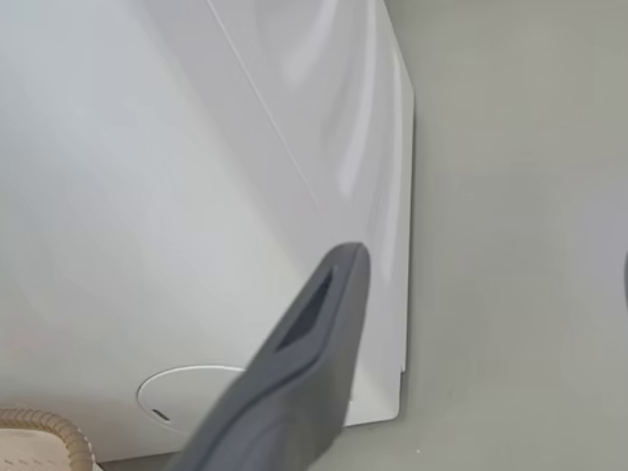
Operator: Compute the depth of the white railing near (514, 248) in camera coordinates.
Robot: There isn't a white railing in this view.
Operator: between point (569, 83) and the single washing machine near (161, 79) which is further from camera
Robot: point (569, 83)
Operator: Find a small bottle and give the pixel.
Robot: The camera can't see the small bottle from here.
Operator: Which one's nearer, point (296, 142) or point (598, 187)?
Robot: point (296, 142)
